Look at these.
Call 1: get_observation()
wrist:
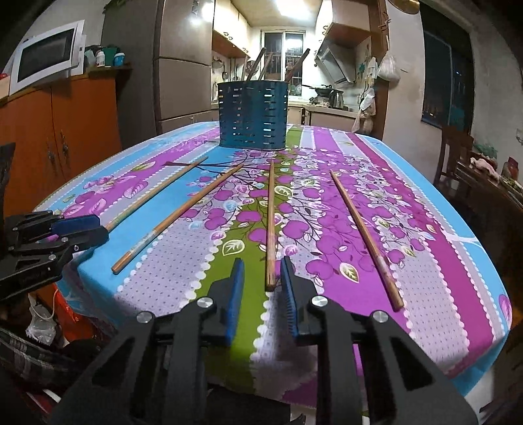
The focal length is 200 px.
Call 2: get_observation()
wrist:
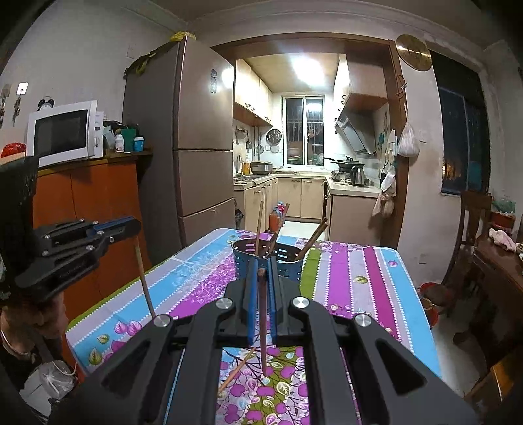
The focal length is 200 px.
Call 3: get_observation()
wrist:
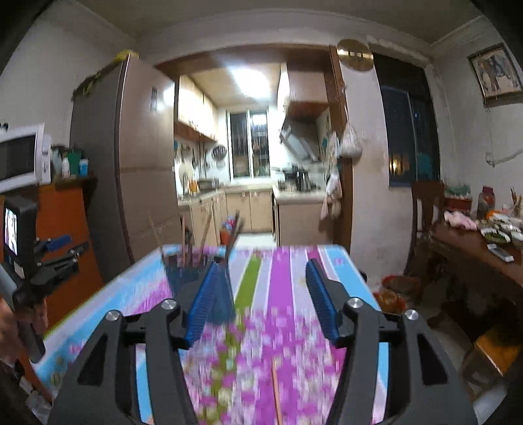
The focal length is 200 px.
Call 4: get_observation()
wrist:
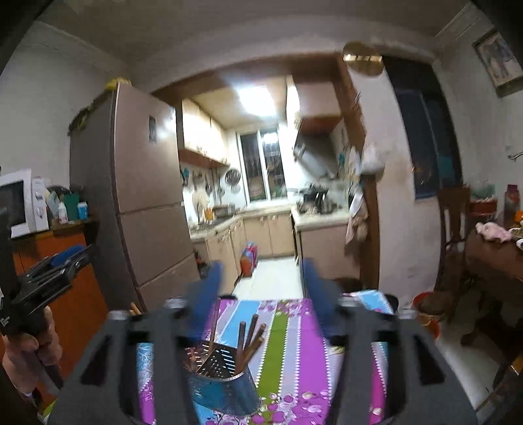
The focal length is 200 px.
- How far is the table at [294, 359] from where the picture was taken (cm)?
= 35.7
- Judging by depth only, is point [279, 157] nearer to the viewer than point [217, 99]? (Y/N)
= N.
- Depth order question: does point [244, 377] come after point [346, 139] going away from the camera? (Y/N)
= N.
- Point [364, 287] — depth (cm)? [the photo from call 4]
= 132.2
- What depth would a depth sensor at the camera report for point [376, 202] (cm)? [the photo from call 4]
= 121.8
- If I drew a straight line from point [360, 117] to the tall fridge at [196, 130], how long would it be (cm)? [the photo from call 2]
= 186.3
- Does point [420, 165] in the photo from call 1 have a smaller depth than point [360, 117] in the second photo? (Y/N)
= Y.
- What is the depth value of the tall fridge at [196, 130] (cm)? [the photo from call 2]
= 98.6
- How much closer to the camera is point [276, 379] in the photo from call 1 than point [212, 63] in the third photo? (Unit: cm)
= 129.0
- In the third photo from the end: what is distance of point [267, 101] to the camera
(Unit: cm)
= 290.1
